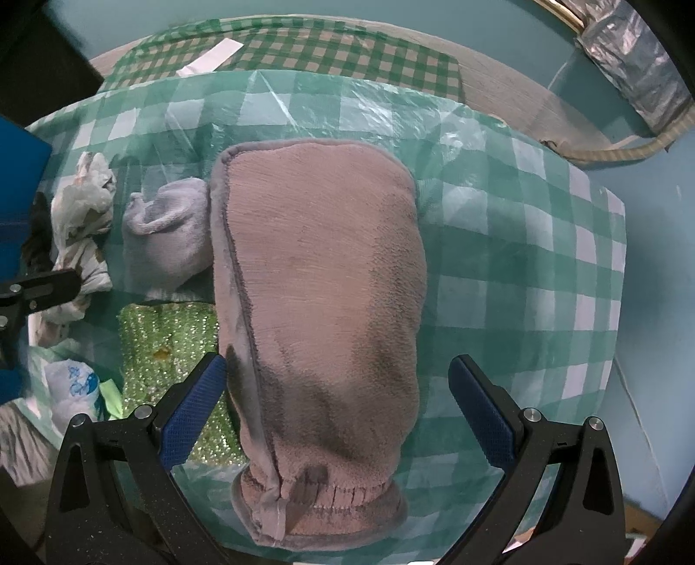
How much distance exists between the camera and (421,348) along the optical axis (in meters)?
0.145

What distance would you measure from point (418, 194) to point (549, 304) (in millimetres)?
128

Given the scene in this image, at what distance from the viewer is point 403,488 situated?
0.140 metres

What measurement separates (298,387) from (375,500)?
0.065m

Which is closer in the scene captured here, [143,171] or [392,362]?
[392,362]

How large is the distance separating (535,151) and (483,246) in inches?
4.45

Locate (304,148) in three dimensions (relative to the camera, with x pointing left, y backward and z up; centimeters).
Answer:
(1.7, -12.8, 7.0)

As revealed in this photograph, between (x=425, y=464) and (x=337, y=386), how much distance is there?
0.108 meters

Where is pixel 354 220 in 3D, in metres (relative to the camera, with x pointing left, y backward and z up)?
(-0.008, -0.119, 0.028)

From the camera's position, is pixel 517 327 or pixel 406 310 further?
pixel 517 327

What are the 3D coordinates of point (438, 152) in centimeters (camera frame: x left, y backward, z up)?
(-6.7, -15.2, 8.4)

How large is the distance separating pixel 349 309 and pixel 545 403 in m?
0.185

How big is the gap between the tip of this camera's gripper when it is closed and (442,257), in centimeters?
8.1

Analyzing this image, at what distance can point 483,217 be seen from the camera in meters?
0.151

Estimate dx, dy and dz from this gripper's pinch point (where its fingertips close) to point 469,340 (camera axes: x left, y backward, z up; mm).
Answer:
(-80, -17, 1)

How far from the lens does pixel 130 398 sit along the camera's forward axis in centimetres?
11.3

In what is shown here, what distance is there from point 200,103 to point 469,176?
0.197 metres

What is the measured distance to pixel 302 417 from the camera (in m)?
0.099

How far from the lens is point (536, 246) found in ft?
0.501

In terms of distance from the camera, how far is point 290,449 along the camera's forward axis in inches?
3.73

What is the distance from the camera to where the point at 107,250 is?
138 millimetres

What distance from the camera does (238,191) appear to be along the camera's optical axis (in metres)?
0.119

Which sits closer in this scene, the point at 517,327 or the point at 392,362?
the point at 392,362

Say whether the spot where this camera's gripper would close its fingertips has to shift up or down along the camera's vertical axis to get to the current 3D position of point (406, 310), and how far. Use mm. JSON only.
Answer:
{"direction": "up", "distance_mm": 25}

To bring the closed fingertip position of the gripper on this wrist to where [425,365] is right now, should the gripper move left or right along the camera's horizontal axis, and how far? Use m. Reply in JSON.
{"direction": "right", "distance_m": 0.051}
